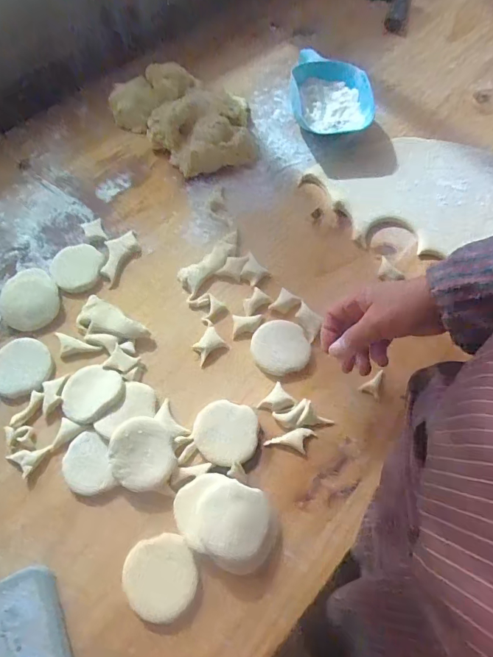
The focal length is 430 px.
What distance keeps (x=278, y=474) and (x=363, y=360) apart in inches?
6.18

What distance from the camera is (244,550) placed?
42.1 centimetres

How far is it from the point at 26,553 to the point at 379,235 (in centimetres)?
59.2

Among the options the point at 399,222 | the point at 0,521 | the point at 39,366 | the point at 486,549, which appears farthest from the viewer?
the point at 399,222

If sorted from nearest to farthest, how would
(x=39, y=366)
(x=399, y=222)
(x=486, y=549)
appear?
(x=486, y=549), (x=39, y=366), (x=399, y=222)

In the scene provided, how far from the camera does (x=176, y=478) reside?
46.9cm

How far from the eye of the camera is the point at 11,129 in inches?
29.82

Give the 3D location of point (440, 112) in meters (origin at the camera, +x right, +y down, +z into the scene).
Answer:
(0.348, -0.388, 0.776)

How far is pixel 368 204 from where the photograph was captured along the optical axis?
0.651 meters

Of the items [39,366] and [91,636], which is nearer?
[91,636]

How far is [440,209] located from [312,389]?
35.7 centimetres

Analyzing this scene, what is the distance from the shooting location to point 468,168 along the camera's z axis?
0.682m

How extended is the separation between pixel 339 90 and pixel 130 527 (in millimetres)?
745

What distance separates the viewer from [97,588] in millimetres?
434

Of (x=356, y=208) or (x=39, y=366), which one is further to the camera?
(x=356, y=208)

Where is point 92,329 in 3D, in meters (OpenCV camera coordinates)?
(-0.196, 0.001, 0.551)

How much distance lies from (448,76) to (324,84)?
0.245 meters

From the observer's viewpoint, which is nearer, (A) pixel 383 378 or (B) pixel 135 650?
(B) pixel 135 650

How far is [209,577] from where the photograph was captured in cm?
43.6

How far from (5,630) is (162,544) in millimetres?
152

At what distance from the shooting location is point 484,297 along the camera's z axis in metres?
0.362

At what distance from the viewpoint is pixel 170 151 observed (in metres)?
0.694

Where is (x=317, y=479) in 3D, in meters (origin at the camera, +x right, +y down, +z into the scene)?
(0.079, 0.168, 0.480)
